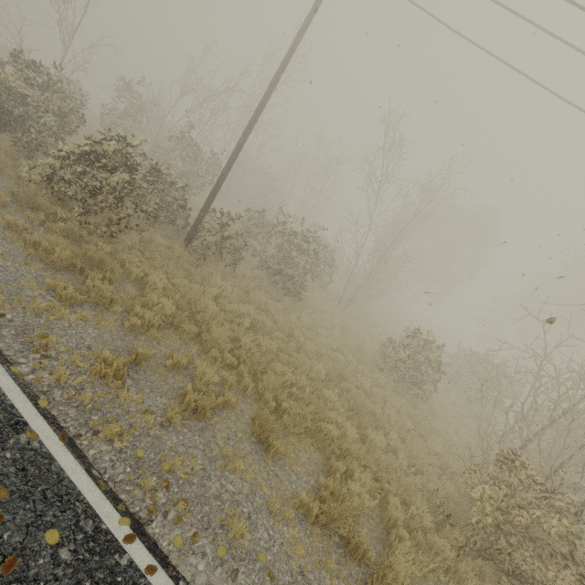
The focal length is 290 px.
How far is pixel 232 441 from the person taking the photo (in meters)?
5.39

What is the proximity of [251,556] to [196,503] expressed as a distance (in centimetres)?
102

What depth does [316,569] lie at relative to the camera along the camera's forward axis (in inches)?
170

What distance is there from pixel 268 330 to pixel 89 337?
5227 millimetres

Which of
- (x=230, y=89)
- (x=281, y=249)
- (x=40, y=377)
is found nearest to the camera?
(x=40, y=377)

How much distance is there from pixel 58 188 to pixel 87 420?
744 cm

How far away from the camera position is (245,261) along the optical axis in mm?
14625

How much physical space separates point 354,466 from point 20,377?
6312 mm

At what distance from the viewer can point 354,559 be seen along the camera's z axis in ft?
15.6

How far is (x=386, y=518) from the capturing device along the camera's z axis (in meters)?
5.75

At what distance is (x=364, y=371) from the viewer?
1150 cm

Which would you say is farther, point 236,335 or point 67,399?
point 236,335

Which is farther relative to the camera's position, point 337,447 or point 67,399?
point 337,447

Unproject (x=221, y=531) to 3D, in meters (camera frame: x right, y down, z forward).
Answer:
(-0.97, 3.29, 4.02)

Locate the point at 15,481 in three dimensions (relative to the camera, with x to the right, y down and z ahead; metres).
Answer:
(-2.95, 2.01, 3.11)

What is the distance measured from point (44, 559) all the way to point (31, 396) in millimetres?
2049

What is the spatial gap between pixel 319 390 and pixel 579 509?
5.74m

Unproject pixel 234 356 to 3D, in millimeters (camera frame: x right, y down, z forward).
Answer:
(-1556, 1727, 7840)

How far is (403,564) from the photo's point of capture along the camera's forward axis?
14.7 feet

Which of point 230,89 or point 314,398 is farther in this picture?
point 230,89

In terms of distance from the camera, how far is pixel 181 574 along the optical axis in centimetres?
336

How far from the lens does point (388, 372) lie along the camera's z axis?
43.7ft

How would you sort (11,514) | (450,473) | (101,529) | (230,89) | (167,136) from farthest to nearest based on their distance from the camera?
(230,89) > (167,136) > (450,473) > (101,529) > (11,514)
